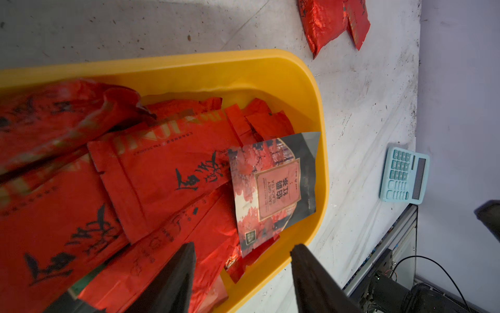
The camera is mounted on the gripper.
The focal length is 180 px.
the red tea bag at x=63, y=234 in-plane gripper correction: left: 81 mm, then up: 23 mm
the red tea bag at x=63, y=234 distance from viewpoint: 78 mm
